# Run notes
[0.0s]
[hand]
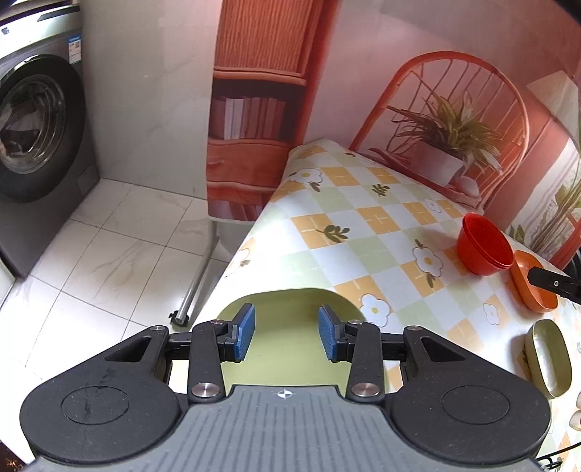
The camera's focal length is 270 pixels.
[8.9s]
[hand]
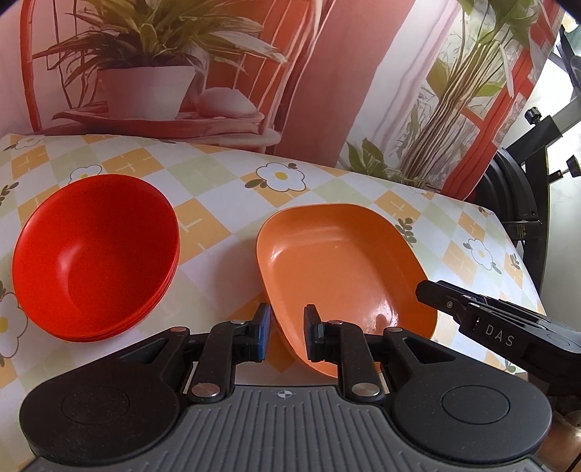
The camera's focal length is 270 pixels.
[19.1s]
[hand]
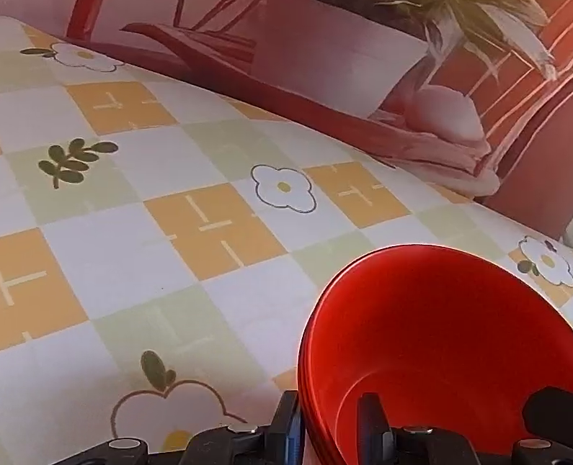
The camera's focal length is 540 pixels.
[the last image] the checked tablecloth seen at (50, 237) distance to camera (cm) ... 23.1
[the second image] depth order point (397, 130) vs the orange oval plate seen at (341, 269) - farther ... point (397, 130)
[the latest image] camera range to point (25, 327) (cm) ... 19.7
